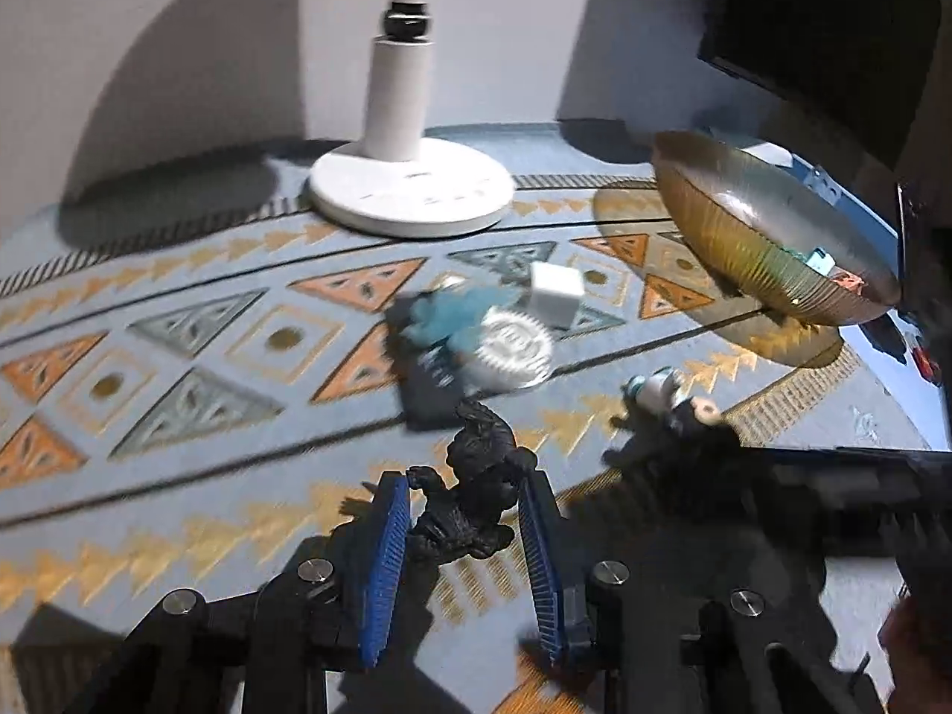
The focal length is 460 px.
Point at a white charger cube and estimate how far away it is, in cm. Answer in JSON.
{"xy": [557, 295], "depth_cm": 23.1}
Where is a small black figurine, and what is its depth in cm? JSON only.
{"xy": [476, 486], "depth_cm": 12.6}
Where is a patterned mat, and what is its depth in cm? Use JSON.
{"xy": [184, 347], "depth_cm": 20.2}
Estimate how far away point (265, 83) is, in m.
0.302
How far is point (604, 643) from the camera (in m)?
0.064
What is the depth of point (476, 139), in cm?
41.5
